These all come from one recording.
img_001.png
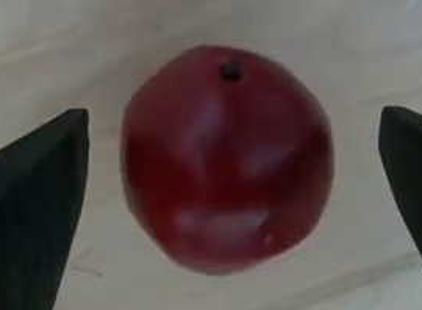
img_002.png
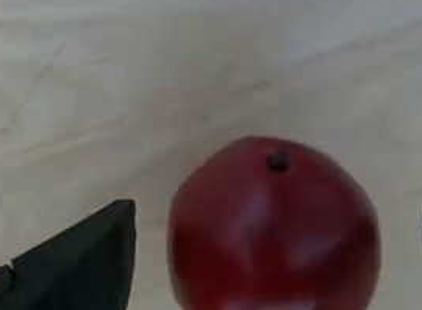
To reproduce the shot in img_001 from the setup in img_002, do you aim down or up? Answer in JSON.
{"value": "down"}
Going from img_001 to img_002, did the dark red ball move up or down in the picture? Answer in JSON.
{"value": "down"}
